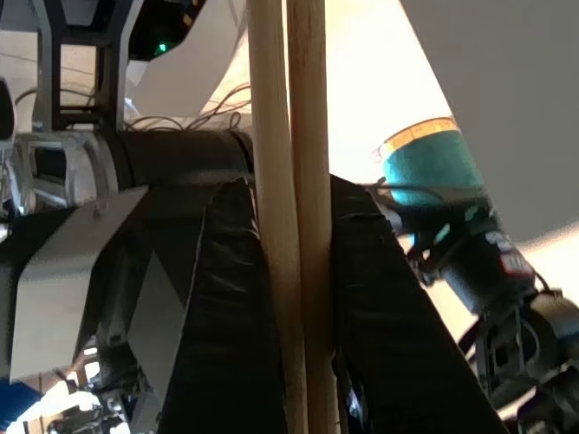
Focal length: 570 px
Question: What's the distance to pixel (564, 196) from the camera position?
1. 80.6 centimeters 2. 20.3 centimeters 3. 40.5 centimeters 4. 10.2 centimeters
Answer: 2. 20.3 centimeters

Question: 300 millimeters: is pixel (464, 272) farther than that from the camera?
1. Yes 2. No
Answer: 1. Yes

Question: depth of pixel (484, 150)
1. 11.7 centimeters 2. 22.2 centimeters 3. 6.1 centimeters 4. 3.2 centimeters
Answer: 2. 22.2 centimeters

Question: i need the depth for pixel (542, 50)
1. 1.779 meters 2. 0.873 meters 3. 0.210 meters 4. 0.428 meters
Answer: 3. 0.210 meters

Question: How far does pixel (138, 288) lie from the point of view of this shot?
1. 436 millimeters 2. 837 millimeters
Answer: 1. 436 millimeters

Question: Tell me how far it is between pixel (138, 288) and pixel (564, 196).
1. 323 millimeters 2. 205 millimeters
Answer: 1. 323 millimeters

